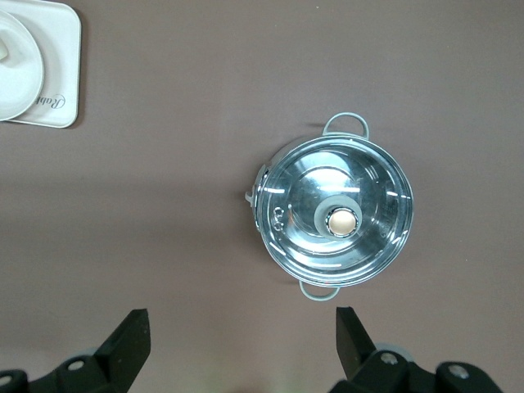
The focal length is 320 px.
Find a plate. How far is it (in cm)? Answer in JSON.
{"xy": [16, 78], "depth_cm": 59.2}
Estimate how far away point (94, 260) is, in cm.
65.2
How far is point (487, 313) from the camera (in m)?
0.66
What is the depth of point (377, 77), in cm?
58.5
